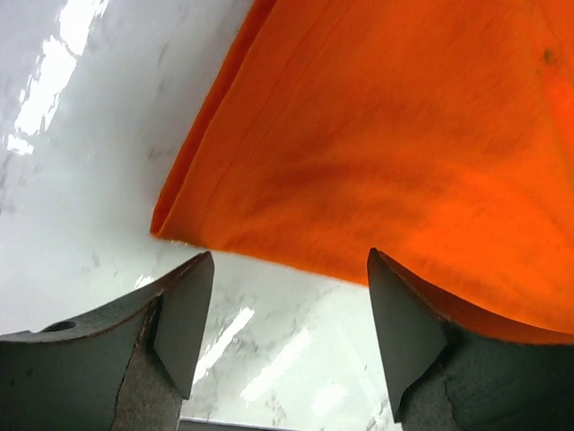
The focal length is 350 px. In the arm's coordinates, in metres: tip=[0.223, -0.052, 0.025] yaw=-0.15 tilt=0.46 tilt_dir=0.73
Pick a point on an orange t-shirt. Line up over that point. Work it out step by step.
Orange t-shirt: pixel (401, 127)
Spot straight below the gripper: (279, 242)
Gap right in the picture ≈ 0.053 m
Gap up in the picture ≈ 0.049 m
Picture right, in the arm's axes = (cos(yaw), sin(yaw)) = (cos(-0.15), sin(-0.15)) = (0.989, -0.149)
Picture up, in the arm's axes = (-sin(yaw), cos(yaw)) = (0.149, 0.989)
Move = gap right × picture right + gap up × picture up = 0.053 × (0.989, -0.149) + 0.049 × (0.149, 0.989) = (0.060, 0.041) m
Target = tip + move = (0.223, -0.052) + (0.060, 0.041) = (0.283, -0.011) m
Distance to move = √(0.060² + 0.041²) = 0.073 m
Lined up to begin with (within 0.02 m)? 0.073 ≥ 0.02, so no
